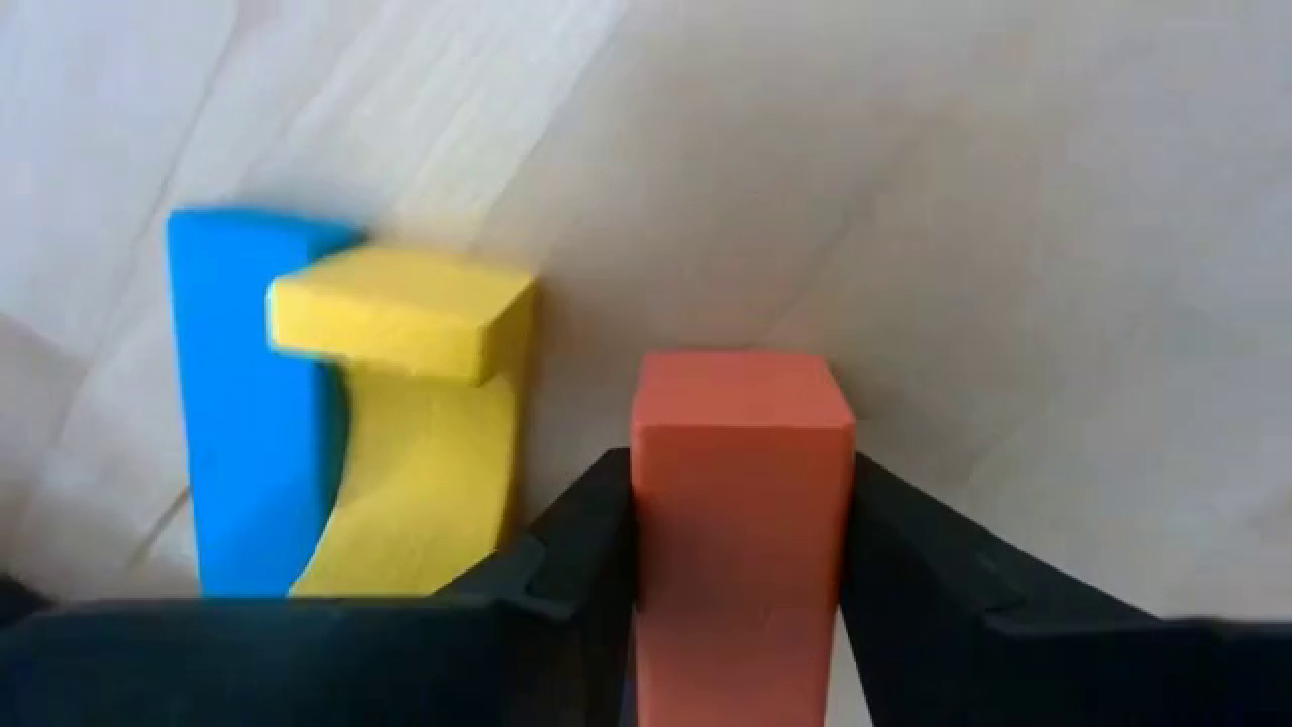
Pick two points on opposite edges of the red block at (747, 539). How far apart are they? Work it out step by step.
Physical size ≈ 2.6 cm
Edges: (640, 539), (840, 539)
Size in pixels = 840 - 640 = 200 px
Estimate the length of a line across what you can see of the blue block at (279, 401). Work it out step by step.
Physical size ≈ 2.6 cm
Edges: (184, 401), (344, 401)
Size in pixels = 344 - 184 = 160 px
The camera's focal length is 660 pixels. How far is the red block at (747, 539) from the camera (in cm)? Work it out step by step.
Depth = focal length * physical size / size in pixels = 660 * 2.6 / 200 = 8.6 cm
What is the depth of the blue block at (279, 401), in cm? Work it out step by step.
Depth = focal length * physical size / size in pixels = 660 * 2.6 / 160 = 10.7 cm
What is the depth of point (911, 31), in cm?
9.6
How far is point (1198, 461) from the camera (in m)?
0.116
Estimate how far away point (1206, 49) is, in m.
0.095
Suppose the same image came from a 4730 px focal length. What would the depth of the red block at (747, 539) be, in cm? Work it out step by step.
Depth = focal length * physical size / size in pixels = 4730 * 2.6 / 200 = 61.5 cm
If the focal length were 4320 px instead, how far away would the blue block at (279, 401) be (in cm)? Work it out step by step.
Depth = focal length * physical size / size in pixels = 4320 * 2.6 / 160 = 70.2 cm
